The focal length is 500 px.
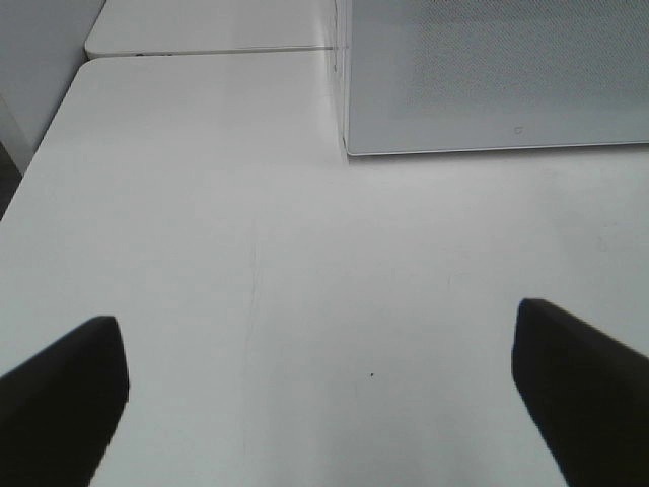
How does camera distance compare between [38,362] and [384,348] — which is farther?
[384,348]

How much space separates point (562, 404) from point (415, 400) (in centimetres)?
27.8

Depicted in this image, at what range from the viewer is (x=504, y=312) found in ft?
1.343

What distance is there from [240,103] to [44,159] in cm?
22.6

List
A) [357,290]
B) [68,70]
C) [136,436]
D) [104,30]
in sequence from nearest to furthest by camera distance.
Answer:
[136,436] → [357,290] → [68,70] → [104,30]

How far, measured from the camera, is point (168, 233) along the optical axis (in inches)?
18.74

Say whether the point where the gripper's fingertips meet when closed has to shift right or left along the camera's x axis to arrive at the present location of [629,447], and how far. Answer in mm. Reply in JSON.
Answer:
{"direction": "right", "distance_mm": 50}

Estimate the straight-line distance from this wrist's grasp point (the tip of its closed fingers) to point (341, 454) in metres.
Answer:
0.253

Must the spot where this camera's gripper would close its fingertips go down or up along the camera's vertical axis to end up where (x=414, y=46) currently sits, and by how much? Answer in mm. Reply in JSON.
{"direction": "up", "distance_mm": 183}

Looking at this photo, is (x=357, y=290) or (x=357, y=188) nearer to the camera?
(x=357, y=290)

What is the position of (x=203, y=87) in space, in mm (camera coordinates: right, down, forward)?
(-152, -170, 638)

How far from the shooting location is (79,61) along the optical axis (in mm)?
687

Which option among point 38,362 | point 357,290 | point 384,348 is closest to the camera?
point 38,362

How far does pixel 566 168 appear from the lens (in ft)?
1.706

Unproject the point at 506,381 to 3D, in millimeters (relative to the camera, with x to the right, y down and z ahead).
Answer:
(135, 118, 372)

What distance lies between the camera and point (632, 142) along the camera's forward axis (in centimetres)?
53.0

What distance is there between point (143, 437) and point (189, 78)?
454 mm

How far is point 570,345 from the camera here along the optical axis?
3.83 inches

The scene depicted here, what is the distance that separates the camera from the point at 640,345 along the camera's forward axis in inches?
15.27

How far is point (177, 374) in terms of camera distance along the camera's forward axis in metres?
0.381

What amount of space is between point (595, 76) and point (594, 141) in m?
0.084

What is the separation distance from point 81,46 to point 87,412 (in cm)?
71.1

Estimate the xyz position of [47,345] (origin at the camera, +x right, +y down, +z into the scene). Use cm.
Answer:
(-21.8, 9.8, 39.9)

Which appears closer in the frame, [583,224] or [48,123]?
[583,224]

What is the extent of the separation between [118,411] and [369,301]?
31.7 centimetres

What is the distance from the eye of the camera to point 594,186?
502 millimetres

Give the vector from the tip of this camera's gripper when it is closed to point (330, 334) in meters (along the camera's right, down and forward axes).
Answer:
(0.006, 0.059, 0.281)
